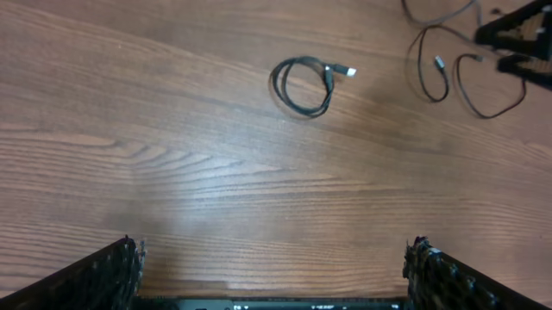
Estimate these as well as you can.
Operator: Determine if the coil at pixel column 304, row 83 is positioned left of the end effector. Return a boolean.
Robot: False
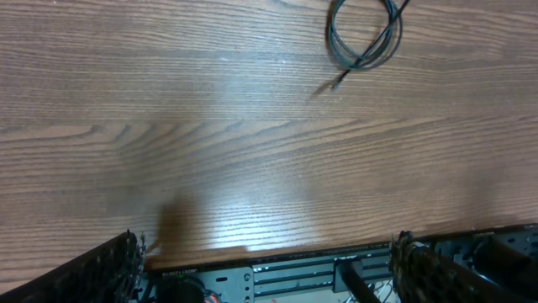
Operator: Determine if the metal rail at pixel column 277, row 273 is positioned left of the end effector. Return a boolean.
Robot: False
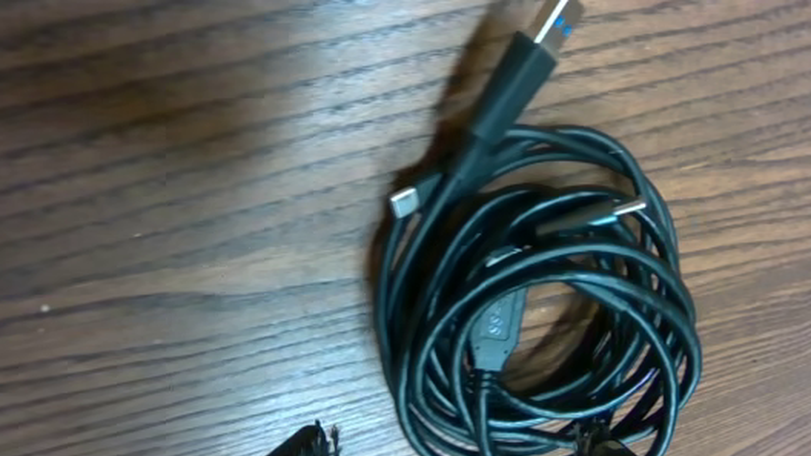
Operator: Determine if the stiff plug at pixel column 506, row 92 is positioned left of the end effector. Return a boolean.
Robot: False
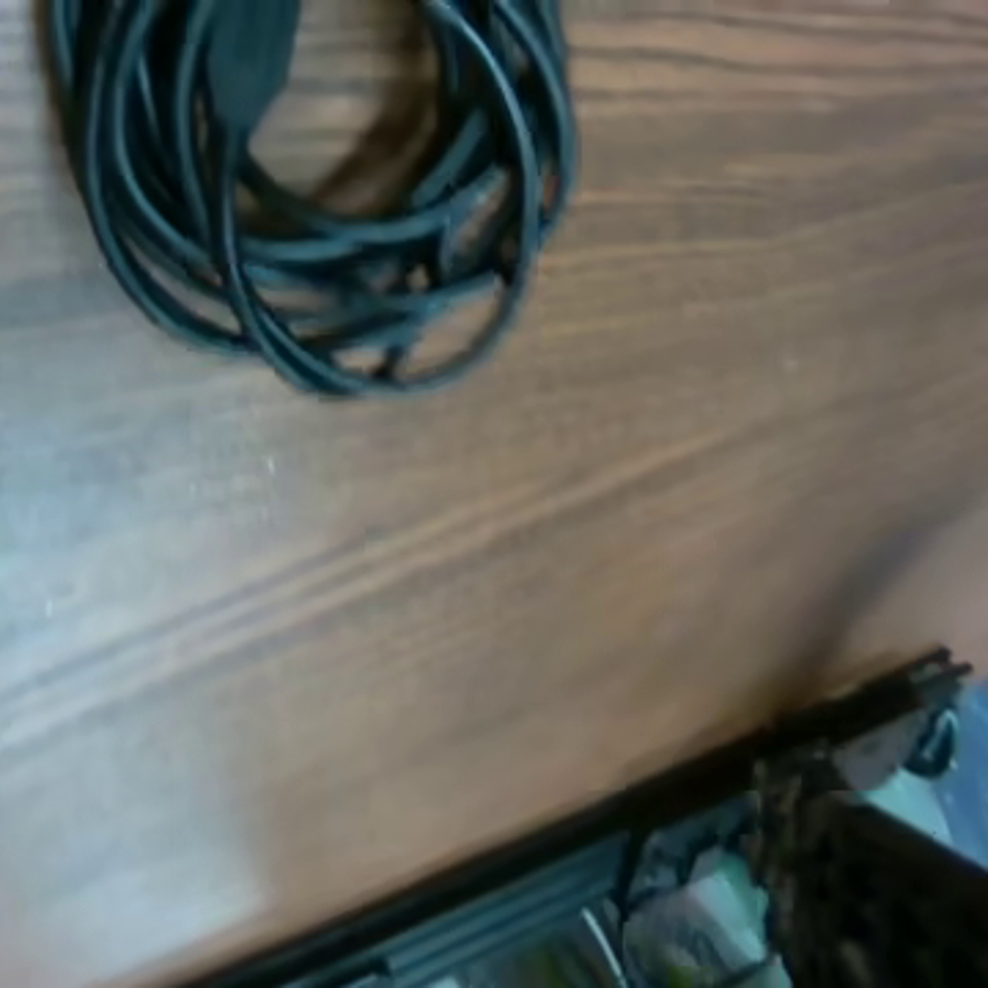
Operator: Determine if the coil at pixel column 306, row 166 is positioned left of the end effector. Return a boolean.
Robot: True
